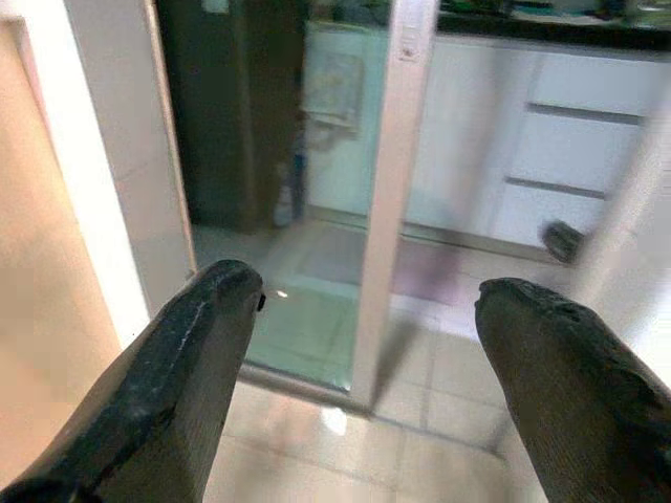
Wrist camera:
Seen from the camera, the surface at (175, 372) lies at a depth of 61 millimetres.
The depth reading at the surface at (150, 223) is 679 millimetres.
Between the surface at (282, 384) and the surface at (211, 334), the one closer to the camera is the surface at (211, 334).
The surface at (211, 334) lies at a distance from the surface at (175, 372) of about 10 millimetres.
